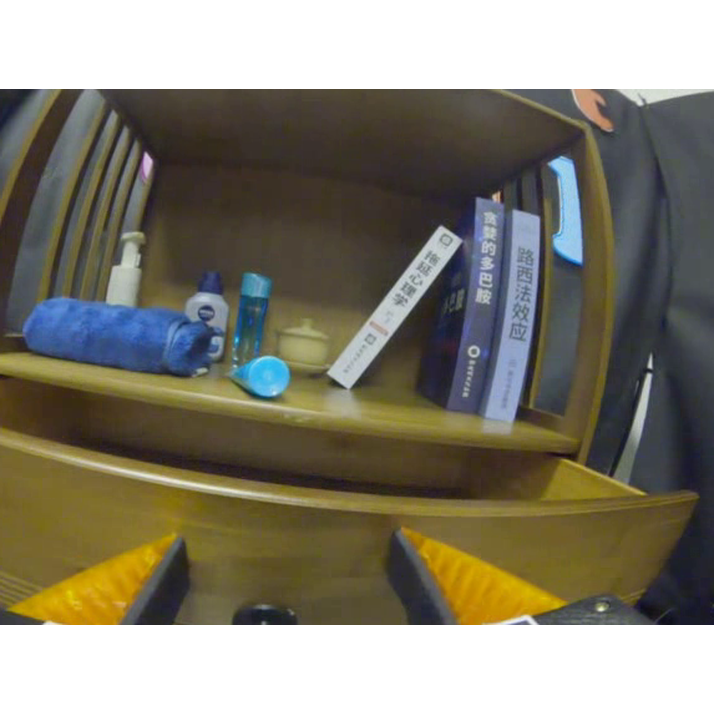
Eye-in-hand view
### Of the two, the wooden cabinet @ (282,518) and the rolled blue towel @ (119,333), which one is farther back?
the rolled blue towel

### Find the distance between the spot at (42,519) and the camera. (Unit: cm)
~12 centimeters

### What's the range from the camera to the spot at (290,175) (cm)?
~60 centimeters

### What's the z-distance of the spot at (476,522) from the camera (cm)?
~16 centimeters

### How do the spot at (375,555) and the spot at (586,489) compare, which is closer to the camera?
the spot at (375,555)

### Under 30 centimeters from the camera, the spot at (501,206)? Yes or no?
no

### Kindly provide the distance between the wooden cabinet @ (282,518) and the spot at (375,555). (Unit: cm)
~4 centimeters

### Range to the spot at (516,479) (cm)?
~37 centimeters

